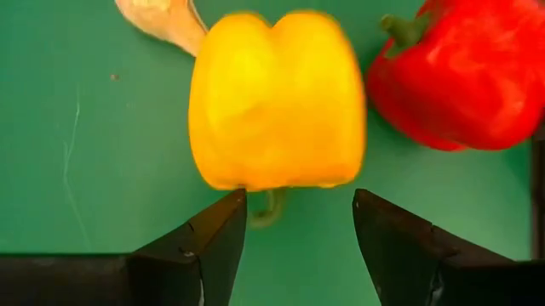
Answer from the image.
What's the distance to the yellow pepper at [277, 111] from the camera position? 9.8 centimetres.
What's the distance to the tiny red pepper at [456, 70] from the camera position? 12.2 centimetres.
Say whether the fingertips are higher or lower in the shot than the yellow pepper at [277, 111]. Lower.
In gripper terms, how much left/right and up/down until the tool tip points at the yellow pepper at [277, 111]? 0.9 centimetres to the left; 3.7 centimetres up.
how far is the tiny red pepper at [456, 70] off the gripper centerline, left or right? 7.1 centimetres to the right.
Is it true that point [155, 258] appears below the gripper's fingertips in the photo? Yes.
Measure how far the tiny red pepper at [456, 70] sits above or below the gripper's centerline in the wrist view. 4.9 centimetres up.
